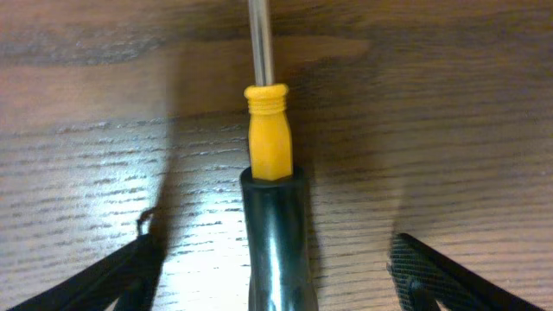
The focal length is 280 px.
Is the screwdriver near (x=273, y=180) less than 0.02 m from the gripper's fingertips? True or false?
False
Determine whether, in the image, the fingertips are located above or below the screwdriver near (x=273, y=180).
Below
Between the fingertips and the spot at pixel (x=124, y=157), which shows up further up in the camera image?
The spot at pixel (x=124, y=157)
